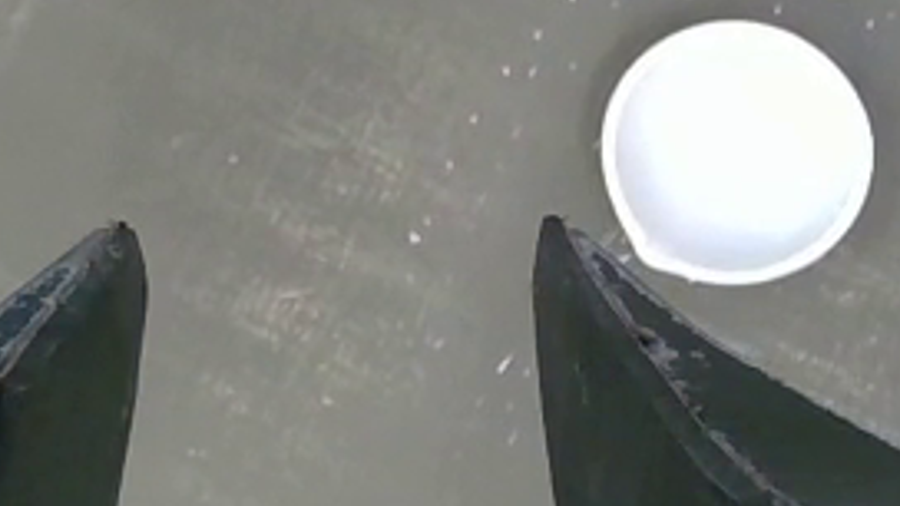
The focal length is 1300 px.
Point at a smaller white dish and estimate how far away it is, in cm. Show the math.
Pixel: (736, 143)
Edges: (603, 152), (871, 152)
Span in the image = 871 − 603 = 268 px
Real span ≈ 6.5 cm
Depth = focal length × real span ÷ span in the image = 1300 × 6.5 ÷ 268 = 31.5 cm
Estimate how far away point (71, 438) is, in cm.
10.8
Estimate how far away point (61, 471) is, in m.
0.104
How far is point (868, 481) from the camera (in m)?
0.079
